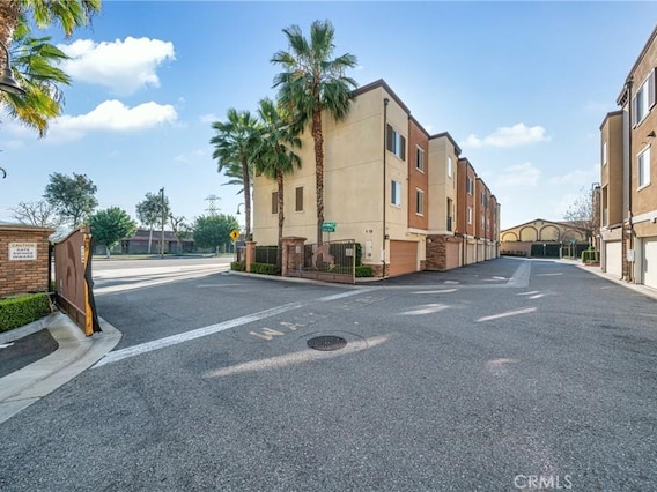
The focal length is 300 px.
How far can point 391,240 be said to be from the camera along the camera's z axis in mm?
17017

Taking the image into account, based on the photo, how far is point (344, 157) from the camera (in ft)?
57.5

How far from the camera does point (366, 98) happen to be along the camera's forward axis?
1668 cm

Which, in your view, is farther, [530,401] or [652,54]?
[652,54]

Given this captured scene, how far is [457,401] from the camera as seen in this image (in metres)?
3.46

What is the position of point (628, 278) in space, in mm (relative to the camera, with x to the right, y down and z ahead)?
(15197, 1641, 14599)

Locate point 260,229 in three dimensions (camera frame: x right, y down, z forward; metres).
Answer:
(-5.14, -1.32, 22.74)

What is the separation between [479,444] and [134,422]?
11.6 ft

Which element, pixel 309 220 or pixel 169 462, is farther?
pixel 309 220

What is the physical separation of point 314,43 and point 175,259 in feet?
119

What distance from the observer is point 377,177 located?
16.0 meters

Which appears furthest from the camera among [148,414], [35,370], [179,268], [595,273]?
[179,268]

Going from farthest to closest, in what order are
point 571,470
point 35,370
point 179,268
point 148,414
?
point 179,268
point 35,370
point 148,414
point 571,470

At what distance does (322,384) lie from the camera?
157 inches

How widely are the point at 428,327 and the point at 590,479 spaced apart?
437 centimetres

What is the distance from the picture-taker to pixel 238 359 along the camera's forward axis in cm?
492

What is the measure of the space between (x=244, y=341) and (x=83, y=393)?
8.12 ft

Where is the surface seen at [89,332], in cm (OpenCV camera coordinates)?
(-505, 182, 637)

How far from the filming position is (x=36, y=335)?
6584mm

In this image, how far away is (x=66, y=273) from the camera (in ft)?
26.3

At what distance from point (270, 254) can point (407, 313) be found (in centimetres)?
1425

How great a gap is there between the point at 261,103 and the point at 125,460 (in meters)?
21.4

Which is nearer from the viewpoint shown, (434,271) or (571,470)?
(571,470)
